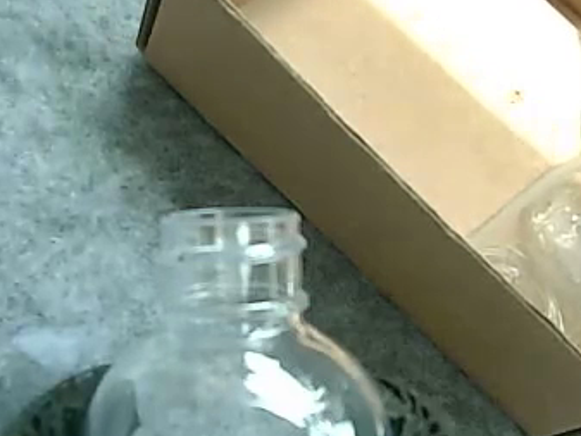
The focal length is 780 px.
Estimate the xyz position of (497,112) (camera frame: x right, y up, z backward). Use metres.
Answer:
(0.066, 0.033, -0.250)

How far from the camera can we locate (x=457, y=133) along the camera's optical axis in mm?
241

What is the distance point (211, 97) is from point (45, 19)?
0.167ft

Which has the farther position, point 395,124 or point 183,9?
point 395,124

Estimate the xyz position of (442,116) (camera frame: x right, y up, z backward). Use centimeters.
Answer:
(4.7, 3.1, -24.1)

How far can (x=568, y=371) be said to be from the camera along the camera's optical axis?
17.4 centimetres

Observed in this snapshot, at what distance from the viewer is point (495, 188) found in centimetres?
23.6

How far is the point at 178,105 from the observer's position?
20.8 centimetres

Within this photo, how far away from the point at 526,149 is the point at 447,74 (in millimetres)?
34

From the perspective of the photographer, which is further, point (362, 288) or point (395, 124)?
point (395, 124)

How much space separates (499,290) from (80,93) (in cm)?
11.4

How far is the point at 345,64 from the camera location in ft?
0.777

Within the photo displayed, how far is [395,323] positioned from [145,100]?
8.8 centimetres

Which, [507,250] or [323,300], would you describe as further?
[507,250]

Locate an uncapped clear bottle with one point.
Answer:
(235, 261)

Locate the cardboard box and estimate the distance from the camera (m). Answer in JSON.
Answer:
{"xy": [352, 157], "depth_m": 0.176}

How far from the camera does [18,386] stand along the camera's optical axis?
0.161m

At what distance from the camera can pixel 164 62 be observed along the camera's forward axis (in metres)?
0.202

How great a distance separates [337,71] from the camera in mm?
234
